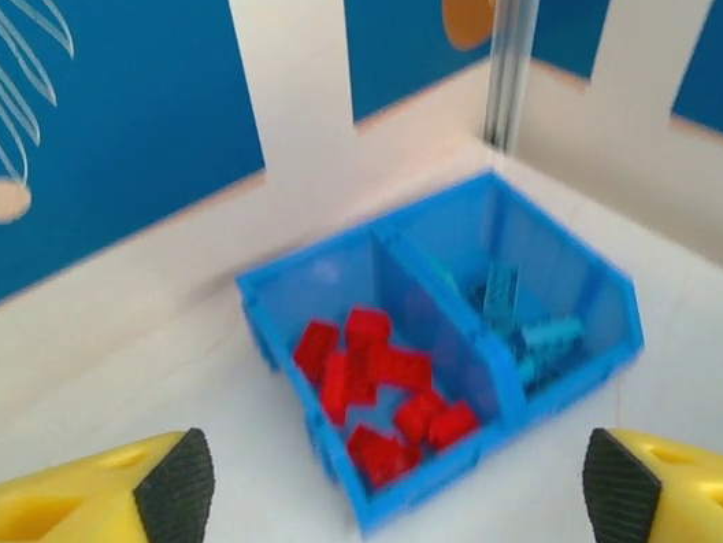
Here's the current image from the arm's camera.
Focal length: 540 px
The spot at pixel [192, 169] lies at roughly 0.53 m from the camera.
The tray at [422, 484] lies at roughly 0.42 m from the camera.
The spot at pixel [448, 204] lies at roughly 0.58 m from the camera.
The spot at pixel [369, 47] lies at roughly 0.59 m from the camera.
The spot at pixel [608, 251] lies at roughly 0.65 m from the camera.
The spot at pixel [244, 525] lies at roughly 0.46 m from the camera.
